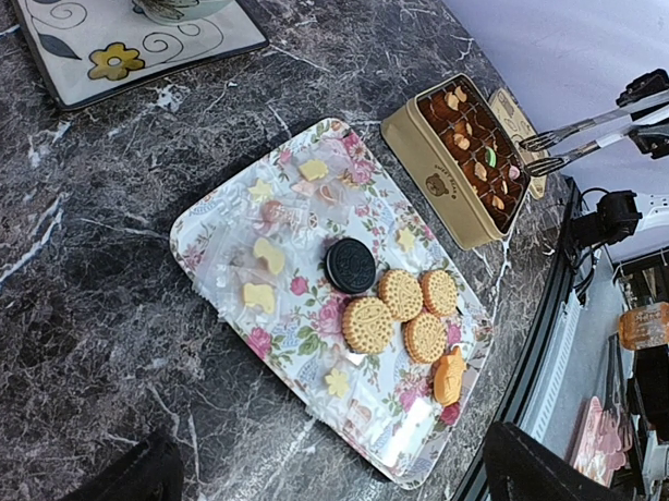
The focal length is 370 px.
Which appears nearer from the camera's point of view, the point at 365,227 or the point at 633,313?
the point at 365,227

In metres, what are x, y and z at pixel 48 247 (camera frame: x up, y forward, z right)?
(0.002, 0.191, -0.183)

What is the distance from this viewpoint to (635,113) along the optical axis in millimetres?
338

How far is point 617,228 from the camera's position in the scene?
0.56m

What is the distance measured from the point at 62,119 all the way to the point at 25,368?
0.18m

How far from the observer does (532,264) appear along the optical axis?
0.52m

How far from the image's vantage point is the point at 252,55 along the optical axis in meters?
0.33

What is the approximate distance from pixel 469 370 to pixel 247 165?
0.30m

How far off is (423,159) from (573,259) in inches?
17.62

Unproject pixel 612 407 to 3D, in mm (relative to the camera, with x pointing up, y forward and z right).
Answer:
(-301, 539, 540)

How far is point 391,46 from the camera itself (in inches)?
18.89

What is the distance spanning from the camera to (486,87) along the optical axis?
2.068 ft

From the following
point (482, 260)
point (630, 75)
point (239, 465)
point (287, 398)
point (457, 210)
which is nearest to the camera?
point (239, 465)

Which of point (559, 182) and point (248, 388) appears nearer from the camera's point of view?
point (248, 388)

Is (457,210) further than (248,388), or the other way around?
(457,210)

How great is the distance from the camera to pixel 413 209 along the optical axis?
36.5 cm

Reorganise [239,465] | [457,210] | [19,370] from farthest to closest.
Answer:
[457,210], [239,465], [19,370]

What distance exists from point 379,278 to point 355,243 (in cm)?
4.3

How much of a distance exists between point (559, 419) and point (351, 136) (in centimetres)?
50.8

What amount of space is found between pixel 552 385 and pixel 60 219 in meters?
0.62

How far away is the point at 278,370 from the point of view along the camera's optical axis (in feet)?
0.80

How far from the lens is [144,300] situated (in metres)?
0.22

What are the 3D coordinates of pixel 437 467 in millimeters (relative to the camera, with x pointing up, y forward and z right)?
(-211, 314, 102)
